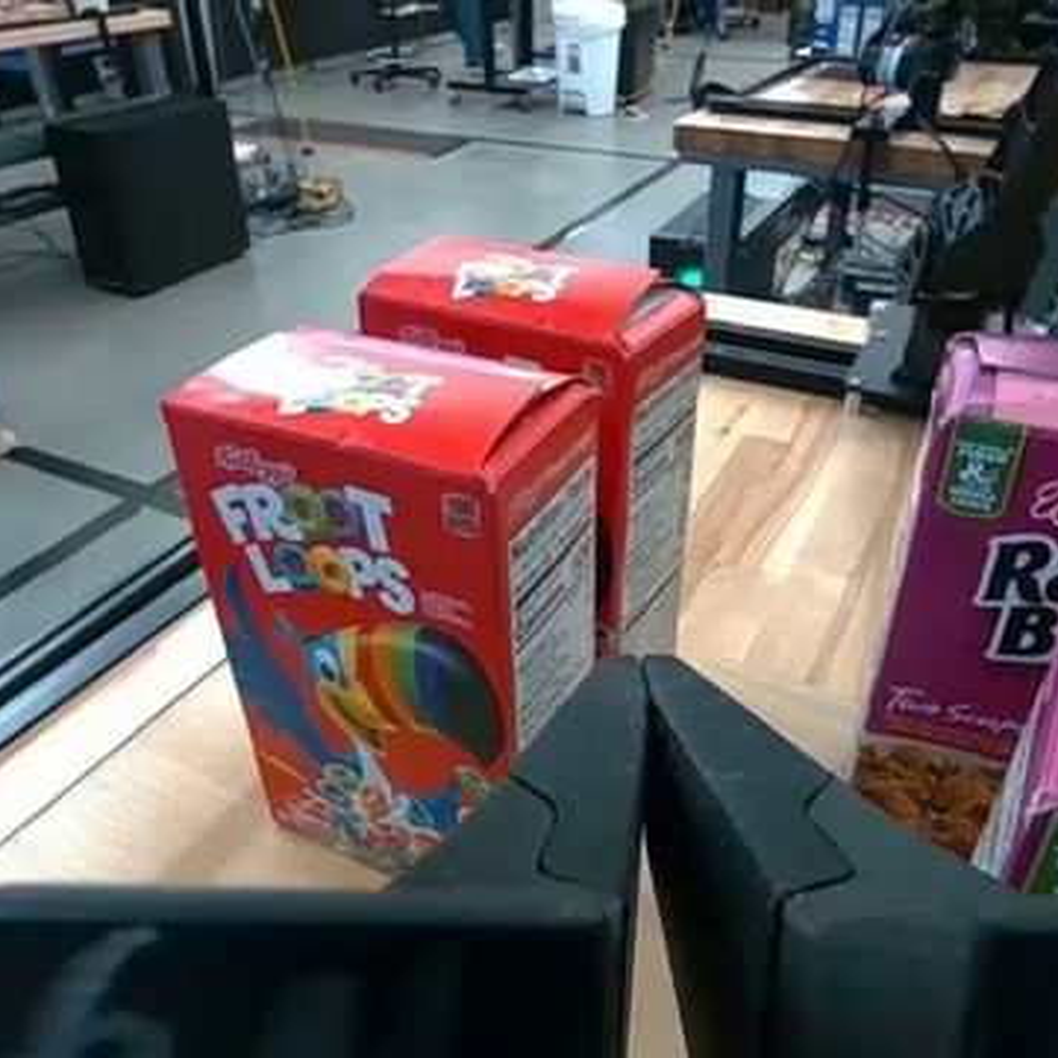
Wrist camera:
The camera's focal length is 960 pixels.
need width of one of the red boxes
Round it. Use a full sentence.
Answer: The true width of one of the red boxes is 8 centimetres.
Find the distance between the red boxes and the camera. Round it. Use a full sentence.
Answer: From the lens, the red boxes are about 17 centimetres away.
